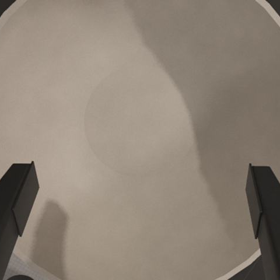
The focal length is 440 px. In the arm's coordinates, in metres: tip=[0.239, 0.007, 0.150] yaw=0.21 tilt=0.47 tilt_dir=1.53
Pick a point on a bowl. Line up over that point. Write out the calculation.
Bowl: at (139, 130)
Spot straight below the gripper: (131, 131)
Error right in the picture ≈ 0.005 m
Error up in the picture ≈ 0.001 m
Picture right, in the arm's axes = (cos(yaw), sin(yaw)) = (cos(0.21), sin(0.21)) = (0.978, 0.208)
Picture up, in the arm's axes = (-sin(yaw), cos(yaw)) = (-0.208, 0.978)
Move = error right × picture right + error up × picture up = 0.005 × (0.978, 0.208) + 0.001 × (-0.208, 0.978) = (0.005, 0.002) m
New position = tip + move = (0.239, 0.007) + (0.005, 0.002) = (0.244, 0.009) m
Length of the move = √(0.005² + 0.002²) = 0.005 m
Lined up before moving (within 0.02 m)? 0.005 < 0.02, so yes
